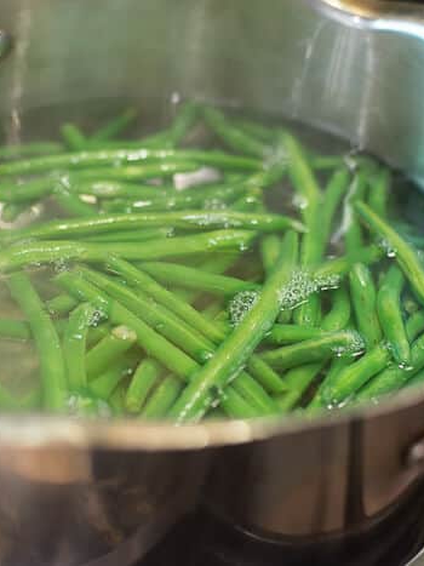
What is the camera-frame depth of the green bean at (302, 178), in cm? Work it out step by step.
Opposite edges: (280, 130), (311, 224)
True span across the view ≈ 4.8 cm
Span in the image = √((311 - 280)² + (224 - 130)²) = 99 px
Focal length ≈ 2050 px
Depth = focal length · true span / span in the image = 2050 · 4.8 / 99 = 99.4 cm
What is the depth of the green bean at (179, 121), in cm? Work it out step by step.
Opposite edges: (194, 102), (164, 143)
True span across the view ≈ 2.5 cm
Span in the image = √((194 - 164)² + (143 - 102)²) = 51 px
Depth = focal length · true span / span in the image = 2050 · 2.5 / 51 = 100.5 cm
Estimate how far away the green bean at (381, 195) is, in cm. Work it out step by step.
Opposite edges: (383, 168), (379, 215)
True span across the view ≈ 2.3 cm
Span in the image = √((383 - 379)² + (215 - 168)²) = 47 px
Depth = focal length · true span / span in the image = 2050 · 2.3 / 47 = 100.3 cm
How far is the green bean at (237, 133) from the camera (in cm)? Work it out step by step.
Opposite edges: (201, 109), (266, 157)
True span across the view ≈ 4.0 cm
Span in the image = √((266 - 201)² + (157 - 109)²) = 81 px
Depth = focal length · true span / span in the image = 2050 · 4.0 / 81 = 101.2 cm
